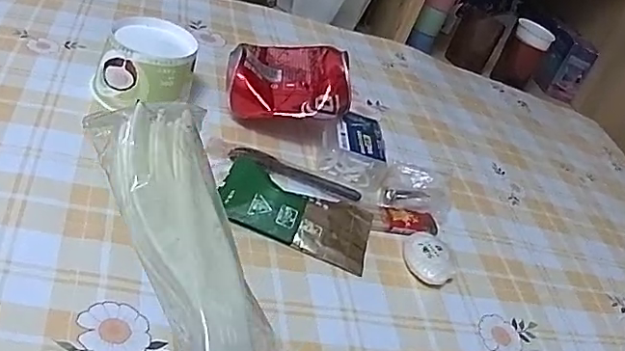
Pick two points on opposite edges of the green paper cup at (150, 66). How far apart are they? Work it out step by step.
True size ≈ 7.2 cm
Opposite edges: (100, 58), (192, 73)
Size in the image = √((192 − 100)² + (73 − 58)²) = 93 px
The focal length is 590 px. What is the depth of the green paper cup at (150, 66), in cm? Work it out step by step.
Distance = focal length × true size ÷ size in the image = 590 × 7.2 ÷ 93 = 45.7 cm
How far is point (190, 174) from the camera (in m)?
0.16
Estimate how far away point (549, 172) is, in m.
0.63
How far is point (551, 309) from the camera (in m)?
0.43
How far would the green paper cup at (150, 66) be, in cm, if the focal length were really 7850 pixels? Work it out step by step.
Distance = focal length × true size ÷ size in the image = 7850 × 7.2 ÷ 93 = 607.7 cm
